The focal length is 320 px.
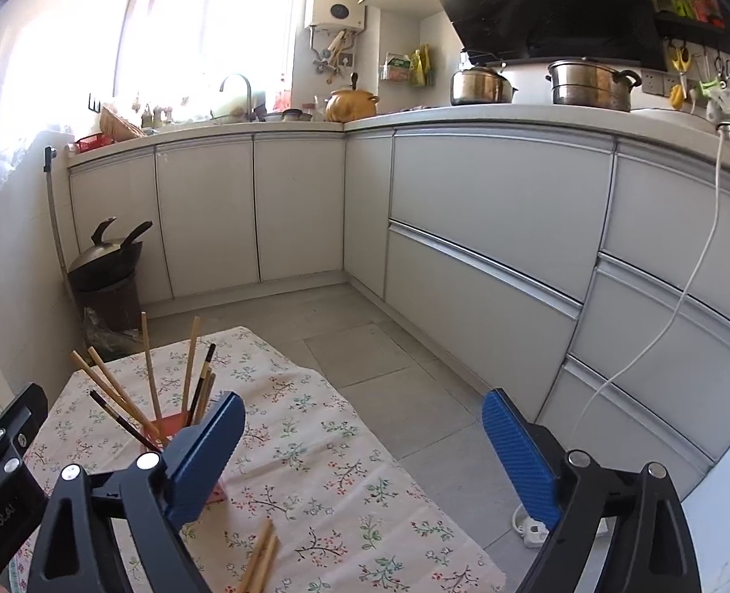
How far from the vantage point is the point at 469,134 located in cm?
67.2

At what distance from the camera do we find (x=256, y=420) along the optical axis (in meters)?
0.431

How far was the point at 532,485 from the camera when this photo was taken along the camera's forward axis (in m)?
0.070

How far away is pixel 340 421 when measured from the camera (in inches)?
17.08

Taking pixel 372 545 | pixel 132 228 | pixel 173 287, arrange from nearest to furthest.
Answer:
pixel 372 545 → pixel 132 228 → pixel 173 287

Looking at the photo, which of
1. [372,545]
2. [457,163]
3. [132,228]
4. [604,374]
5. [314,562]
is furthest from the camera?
[132,228]

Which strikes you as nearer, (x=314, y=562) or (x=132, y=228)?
(x=314, y=562)

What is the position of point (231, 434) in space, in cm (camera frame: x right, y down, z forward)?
(-4.7, 4.8, 9.5)

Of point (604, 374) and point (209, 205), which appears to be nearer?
point (604, 374)

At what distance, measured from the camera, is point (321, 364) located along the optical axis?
0.987 metres

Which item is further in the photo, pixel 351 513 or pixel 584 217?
pixel 584 217

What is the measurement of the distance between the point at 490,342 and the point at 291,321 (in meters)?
0.777

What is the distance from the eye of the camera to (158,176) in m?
0.951

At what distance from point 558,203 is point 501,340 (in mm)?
356

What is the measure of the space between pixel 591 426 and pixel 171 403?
793 millimetres

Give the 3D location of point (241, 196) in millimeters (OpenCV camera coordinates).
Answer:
(-493, -404, 1155)

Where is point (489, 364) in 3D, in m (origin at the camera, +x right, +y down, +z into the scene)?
(0.324, 0.175, 0.762)

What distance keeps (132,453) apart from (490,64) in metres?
1.482

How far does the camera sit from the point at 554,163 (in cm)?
49.4

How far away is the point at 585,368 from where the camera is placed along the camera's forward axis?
49.8 cm

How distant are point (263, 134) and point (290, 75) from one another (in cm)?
72.8

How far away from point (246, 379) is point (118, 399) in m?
0.252

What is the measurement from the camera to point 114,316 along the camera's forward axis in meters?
0.838
